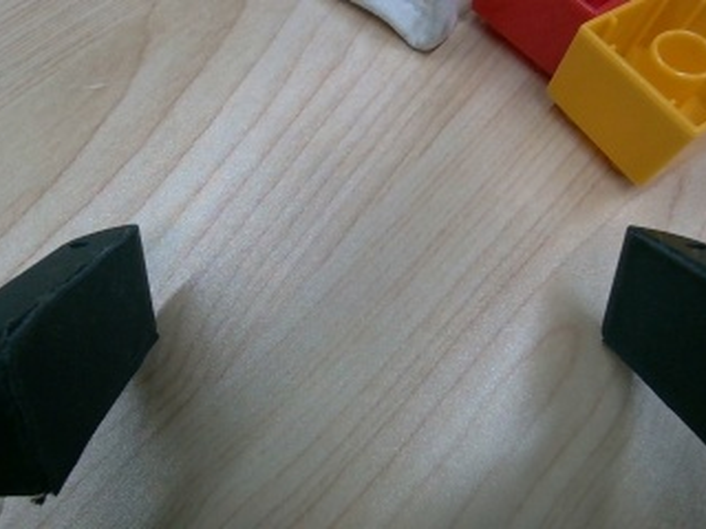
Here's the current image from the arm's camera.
**Would you say the surface at [676, 481] or the red brick at [530, 27] is farther from the camera?**
red brick at [530, 27]

**quick q: the yellow brick at [674, 84] under 20 cm from the cam?**
Yes.

**Give me the depth of the surface at [248, 303]. (Unit: cm)**
9.7

